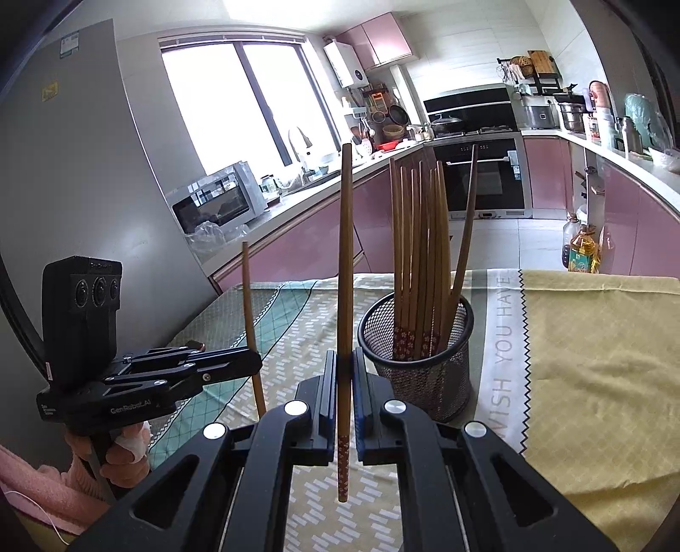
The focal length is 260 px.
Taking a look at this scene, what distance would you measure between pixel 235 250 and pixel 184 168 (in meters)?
0.76

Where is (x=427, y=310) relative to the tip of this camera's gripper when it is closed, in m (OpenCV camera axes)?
(0.070, -0.023, 0.077)

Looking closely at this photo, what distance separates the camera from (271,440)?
0.06 metres

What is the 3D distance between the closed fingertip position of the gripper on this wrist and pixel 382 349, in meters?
0.10

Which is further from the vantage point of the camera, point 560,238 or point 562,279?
point 560,238

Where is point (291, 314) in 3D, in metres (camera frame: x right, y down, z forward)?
(-0.087, 0.035, 0.448)

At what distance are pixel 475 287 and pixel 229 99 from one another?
186.5cm

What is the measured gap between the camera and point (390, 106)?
2222 mm

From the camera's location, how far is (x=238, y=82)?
1.29m

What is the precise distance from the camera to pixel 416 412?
0.07 meters

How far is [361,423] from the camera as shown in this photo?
0.244 ft

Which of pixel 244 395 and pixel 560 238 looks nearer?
pixel 244 395

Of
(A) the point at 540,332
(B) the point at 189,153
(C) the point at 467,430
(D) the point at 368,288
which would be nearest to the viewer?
(C) the point at 467,430

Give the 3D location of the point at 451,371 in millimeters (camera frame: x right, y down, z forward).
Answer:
(76, 54, 165)

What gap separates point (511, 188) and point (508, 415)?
2303 mm

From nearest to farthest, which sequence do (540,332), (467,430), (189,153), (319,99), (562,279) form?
(467,430), (540,332), (562,279), (189,153), (319,99)

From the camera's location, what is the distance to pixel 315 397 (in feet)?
0.28

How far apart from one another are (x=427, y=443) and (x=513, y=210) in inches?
97.46

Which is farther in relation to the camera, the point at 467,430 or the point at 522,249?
the point at 522,249

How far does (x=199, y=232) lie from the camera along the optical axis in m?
0.68

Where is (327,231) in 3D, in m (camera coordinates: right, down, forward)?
(-0.061, -0.271, 1.103)

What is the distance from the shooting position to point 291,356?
35.7cm

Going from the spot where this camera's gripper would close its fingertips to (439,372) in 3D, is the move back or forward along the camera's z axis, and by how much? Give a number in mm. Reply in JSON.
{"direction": "forward", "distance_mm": 34}

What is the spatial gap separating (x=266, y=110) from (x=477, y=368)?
2037 millimetres

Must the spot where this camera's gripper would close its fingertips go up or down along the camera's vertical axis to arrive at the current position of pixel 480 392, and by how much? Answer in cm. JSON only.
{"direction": "down", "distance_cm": 5.7}

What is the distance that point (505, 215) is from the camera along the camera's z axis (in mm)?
1940

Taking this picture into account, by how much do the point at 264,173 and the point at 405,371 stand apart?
1.77 metres
